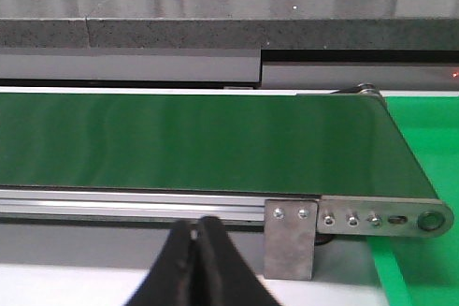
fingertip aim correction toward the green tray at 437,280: 16.5 centimetres right and 14.0 centimetres down
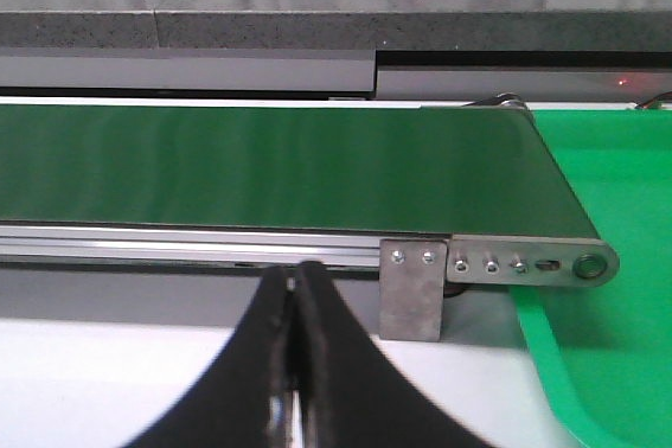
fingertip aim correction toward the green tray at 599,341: 16.5 centimetres right and 14.1 centimetres down
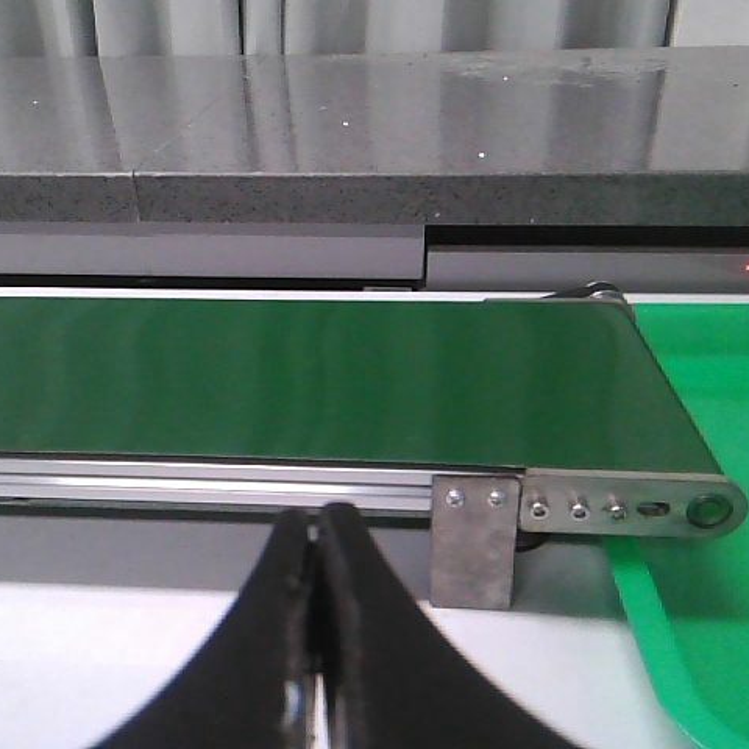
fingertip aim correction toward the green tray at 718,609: 16.5 centimetres right and 14.0 centimetres down
